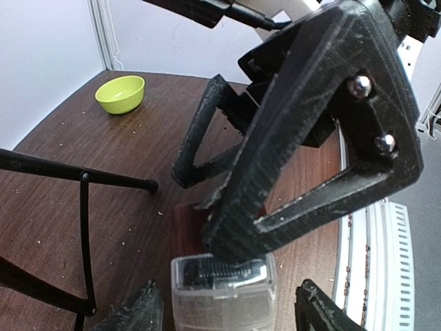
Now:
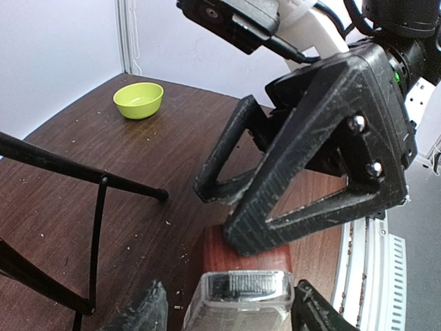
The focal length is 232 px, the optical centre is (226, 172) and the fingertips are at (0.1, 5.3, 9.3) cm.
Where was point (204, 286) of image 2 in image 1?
[174, 274]
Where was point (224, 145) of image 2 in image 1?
[196, 129]
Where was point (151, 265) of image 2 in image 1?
[147, 258]
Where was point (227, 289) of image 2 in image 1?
[197, 276]
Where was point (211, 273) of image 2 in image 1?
[180, 258]
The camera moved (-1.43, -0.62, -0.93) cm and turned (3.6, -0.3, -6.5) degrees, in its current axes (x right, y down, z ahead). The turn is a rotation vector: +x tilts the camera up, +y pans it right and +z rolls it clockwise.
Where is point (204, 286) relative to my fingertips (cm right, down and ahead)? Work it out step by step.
In image 1: (174, 274)
Lens distortion: too large to triangulate
Depth ~ 8.3 cm
Right of the camera ~ -0.8 cm
Down from the camera ~ 4.5 cm
From the fingertips = (right, down, depth) - fingertips = (-0.8, 4.5, 8.3) - (0.1, 5.3, 9.3) = (-0.9, -0.8, -1.0) cm
Between the fingers? maybe
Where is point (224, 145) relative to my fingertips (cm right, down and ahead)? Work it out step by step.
In image 1: (196, 129)
Lens distortion: small
Corrected for the turn = (196, 129) rotated by (-3.6, 0.3, 6.5) degrees = (202, 141)
Parallax in x = 202 - 224 = -22 px
Pixels from centre = 202 - 226 = -24 px
Depth = (focal length * move right - pixels from centre * move ahead) / parallax = (232 * (-1.43) - (-24) * (-0.93)) / (-22) = (-331.76 - 22.32) / (-22) = -354.08 / (-22) = 16.1 cm
Right of the camera = (x - centre x) * depth / focal length = (224 - 226) * 16.1 / 232 = -0.1 cm
Down from the camera = (y - centre y) * depth / focal length = (145 - 172) * 16.1 / 232 = -1.9 cm
From the fingertips = (right, down, depth) - fingertips = (-0.1, -1.9, 16.1) - (0.1, 5.3, 9.3) = (-0.2, -7.2, 6.8) cm
Between the fingers? no
